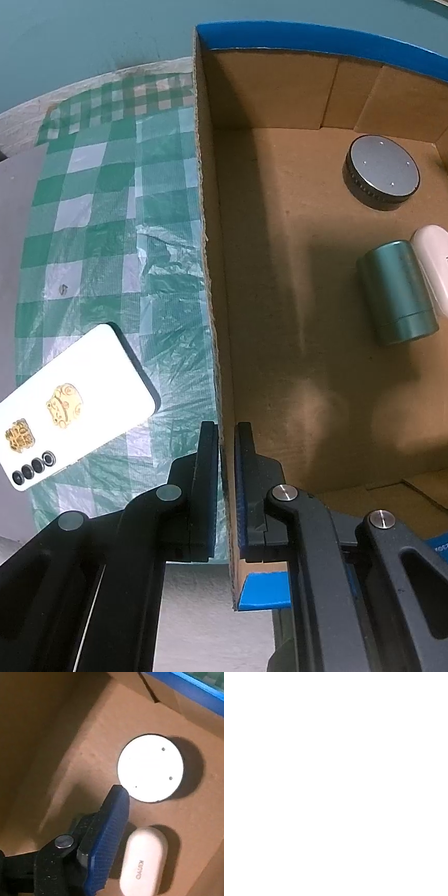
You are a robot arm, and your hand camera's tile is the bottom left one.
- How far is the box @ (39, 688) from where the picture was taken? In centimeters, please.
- 23.8 centimeters
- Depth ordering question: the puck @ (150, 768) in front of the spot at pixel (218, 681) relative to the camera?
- yes
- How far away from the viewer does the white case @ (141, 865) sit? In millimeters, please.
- 224 millimeters
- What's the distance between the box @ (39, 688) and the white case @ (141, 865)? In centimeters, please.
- 18.7 centimeters
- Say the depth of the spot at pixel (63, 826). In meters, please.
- 0.283 meters
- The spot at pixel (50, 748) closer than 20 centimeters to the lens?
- no
